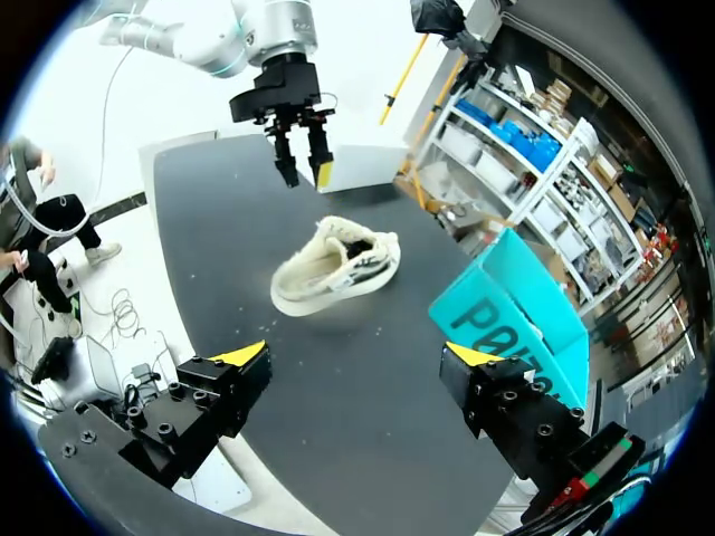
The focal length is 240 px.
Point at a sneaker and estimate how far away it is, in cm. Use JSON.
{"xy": [349, 261], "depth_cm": 34.0}
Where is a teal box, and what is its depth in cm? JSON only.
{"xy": [505, 296], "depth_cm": 31.7}
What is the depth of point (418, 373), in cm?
35.7
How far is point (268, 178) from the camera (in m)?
0.54
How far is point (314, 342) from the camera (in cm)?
33.2
